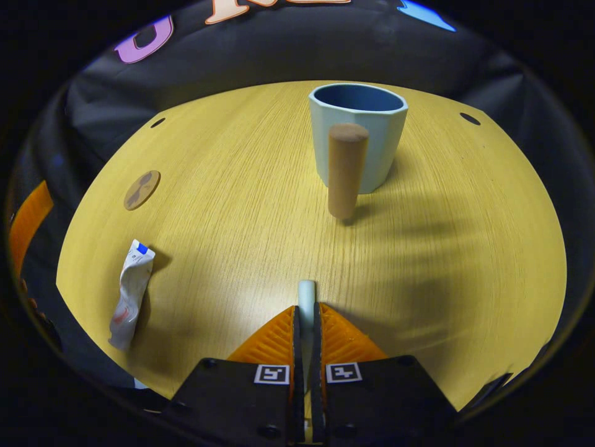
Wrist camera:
How wide must the gripper open to fit around the wooden handle?
2.1cm

How far does the pale blue cup lie from the point of view of this shot?
15.1cm

The wooden handle — depth?
9.3cm

